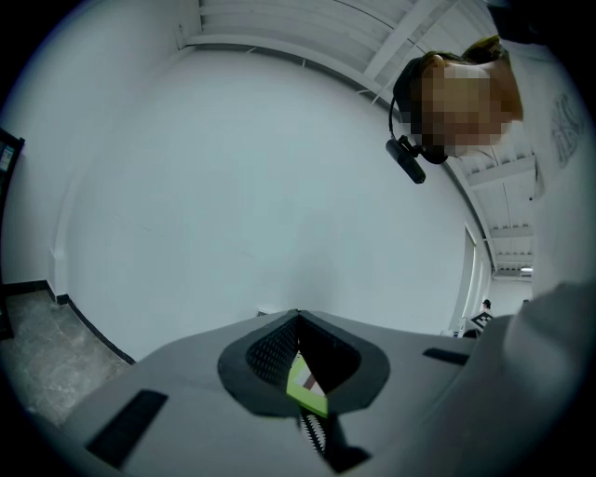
How far would I have to move to get from the spot at pixel (x=226, y=265) to the spot at pixel (x=187, y=171) in a straight line (m)? Reply in plain English.
Answer: 0.523 m
I want to know how far the plain white wall at (x=233, y=185) is from the camera. [m] Reply in plain English.
Answer: 0.620 m from the camera.
How far is it from the spot at pixel (x=221, y=313) over to the plain white wall at (x=233, y=185) (m)? Reply in plain English.
Answer: Somewhere around 0.606 m.
I'd like the distance from the camera to the spot at pixel (x=221, y=313). [m] Reply in plain English.
Answer: I'd say 0.557 m.
Give me the depth of the spot at pixel (x=237, y=178). [m] Reply in plain English.
Answer: Around 0.627 m.
